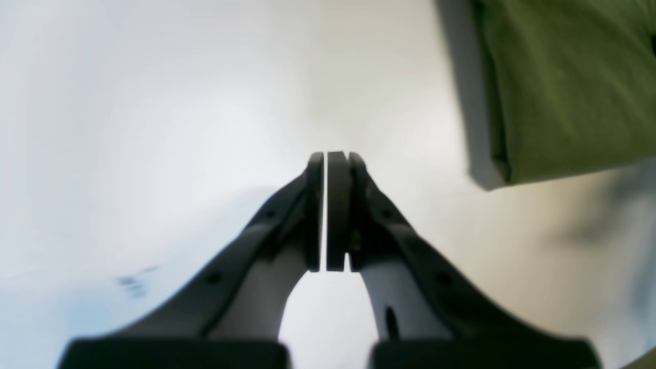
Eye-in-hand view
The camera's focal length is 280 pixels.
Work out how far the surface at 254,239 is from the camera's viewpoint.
It's about 74 mm away.
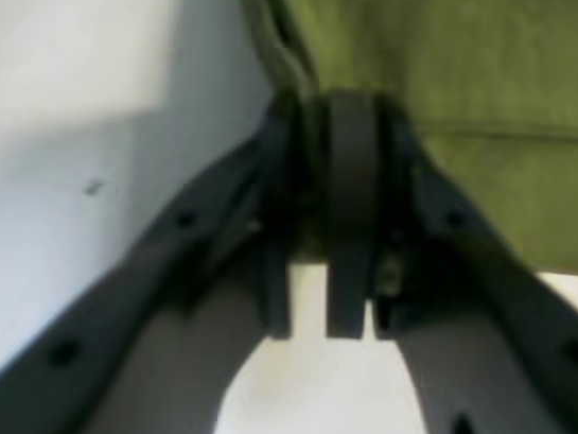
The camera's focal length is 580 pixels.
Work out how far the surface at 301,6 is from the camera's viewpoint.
It's about 113 mm away.
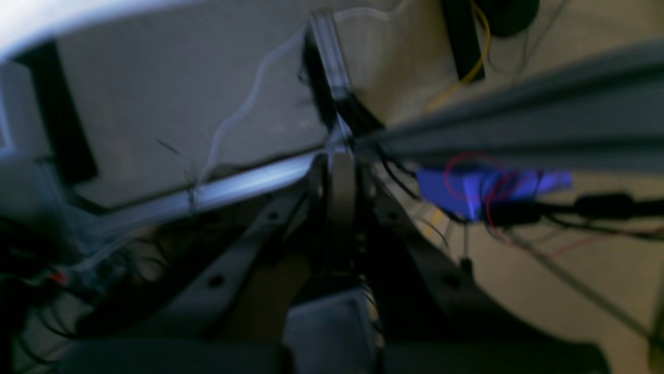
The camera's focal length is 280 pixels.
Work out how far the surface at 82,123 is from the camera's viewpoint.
It's about 351 mm away.
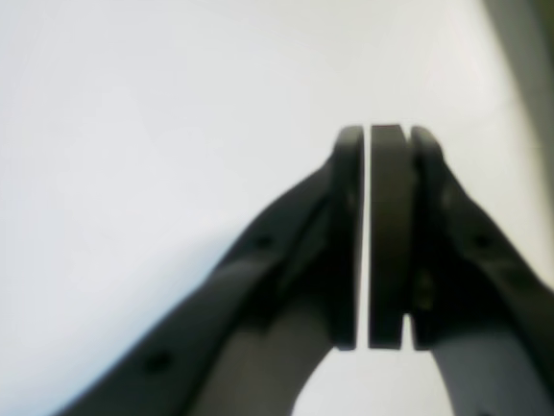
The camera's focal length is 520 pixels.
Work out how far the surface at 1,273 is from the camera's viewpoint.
It's about 171 mm away.
